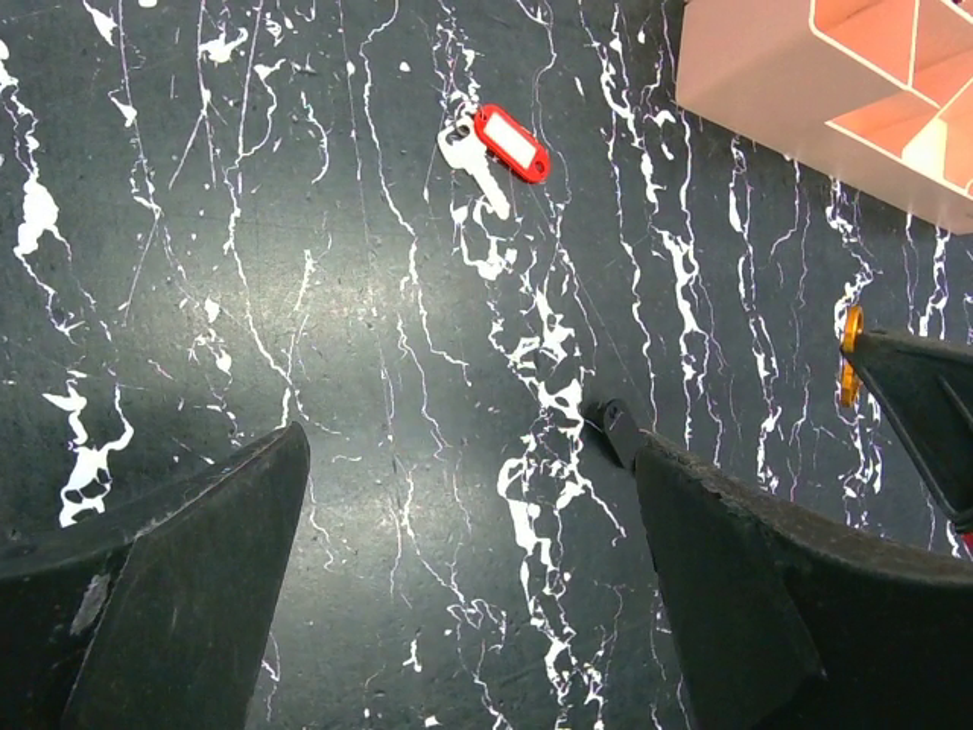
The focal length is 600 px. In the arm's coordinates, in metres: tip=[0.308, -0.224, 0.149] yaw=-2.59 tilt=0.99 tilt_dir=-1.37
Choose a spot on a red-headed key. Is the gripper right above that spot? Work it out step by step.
Red-headed key: pixel (505, 137)
Going straight down, the gripper lands at: (336, 420)
Offset right in the picture ≈ 0.083 m
Offset up in the picture ≈ 0.142 m
Picture right, in the arm's axes = (cos(yaw), sin(yaw)) = (cos(-2.59), sin(-2.59)) = (-0.852, -0.524)
Picture up, in the arm's axes = (-sin(yaw), cos(yaw)) = (0.524, -0.852)
Move = offset right × picture right + offset up × picture up = 0.083 × (-0.852, -0.524) + 0.142 × (0.524, -0.852) = (0.004, -0.164) m
New position = tip + move = (0.308, -0.224) + (0.004, -0.164) = (0.312, -0.388) m
Distance to move = √(0.004² + (-0.164)²) = 0.164 m
Lined up (within 0.02 m)? 0.164 ≥ 0.02, so no
